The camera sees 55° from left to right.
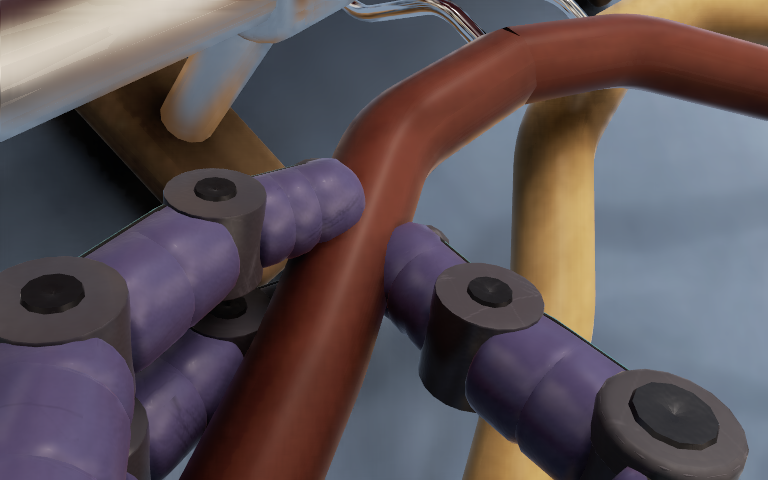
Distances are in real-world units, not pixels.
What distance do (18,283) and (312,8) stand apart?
7.1cm

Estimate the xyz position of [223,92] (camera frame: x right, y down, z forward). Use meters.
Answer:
(-0.031, -0.029, 0.144)

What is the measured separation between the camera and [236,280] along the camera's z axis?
76 millimetres

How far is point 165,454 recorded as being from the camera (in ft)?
0.24

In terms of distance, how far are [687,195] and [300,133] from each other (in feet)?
0.57

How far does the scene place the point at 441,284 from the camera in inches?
3.17

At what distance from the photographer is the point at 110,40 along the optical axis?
90 mm

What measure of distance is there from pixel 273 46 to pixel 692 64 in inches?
4.54

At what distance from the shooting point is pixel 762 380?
267 mm

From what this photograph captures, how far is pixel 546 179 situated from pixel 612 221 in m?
0.13

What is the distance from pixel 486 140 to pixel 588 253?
10.8cm

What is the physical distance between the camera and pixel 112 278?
62 millimetres

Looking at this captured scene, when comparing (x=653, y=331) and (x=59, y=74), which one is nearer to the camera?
(x=59, y=74)

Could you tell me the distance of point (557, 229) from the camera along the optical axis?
0.450 feet

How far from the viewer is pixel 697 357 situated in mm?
251

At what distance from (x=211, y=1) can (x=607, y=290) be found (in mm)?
176

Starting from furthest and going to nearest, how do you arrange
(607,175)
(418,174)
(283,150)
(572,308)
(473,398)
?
1. (607,175)
2. (283,150)
3. (572,308)
4. (418,174)
5. (473,398)

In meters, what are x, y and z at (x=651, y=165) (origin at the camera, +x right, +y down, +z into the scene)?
(0.105, -0.029, 0.289)

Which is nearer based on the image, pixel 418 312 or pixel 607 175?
pixel 418 312

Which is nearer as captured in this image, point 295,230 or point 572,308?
point 295,230

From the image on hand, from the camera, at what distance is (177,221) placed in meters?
0.07

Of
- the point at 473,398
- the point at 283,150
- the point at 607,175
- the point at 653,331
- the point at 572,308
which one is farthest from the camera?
the point at 607,175

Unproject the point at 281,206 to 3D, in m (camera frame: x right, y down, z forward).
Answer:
(-0.011, -0.004, 0.080)
